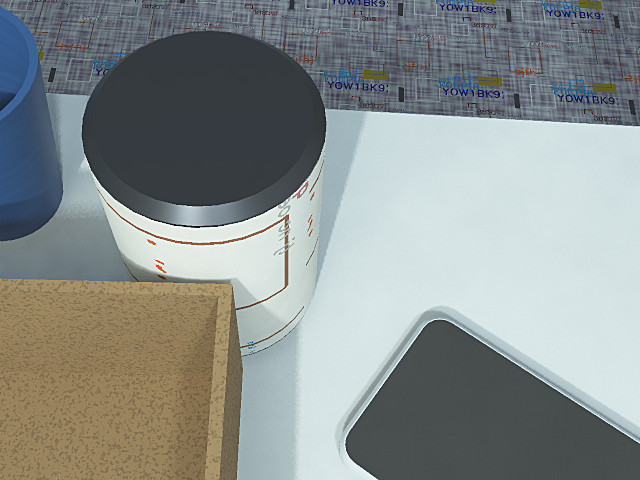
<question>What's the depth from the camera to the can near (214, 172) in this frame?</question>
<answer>~240 millimeters</answer>
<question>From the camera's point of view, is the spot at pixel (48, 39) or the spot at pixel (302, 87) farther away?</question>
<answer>the spot at pixel (48, 39)</answer>
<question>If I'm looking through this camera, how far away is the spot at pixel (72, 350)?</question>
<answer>~300 millimeters</answer>
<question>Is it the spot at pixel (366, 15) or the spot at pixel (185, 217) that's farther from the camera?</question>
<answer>the spot at pixel (366, 15)</answer>
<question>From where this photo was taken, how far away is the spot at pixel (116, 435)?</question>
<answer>~309 millimeters</answer>
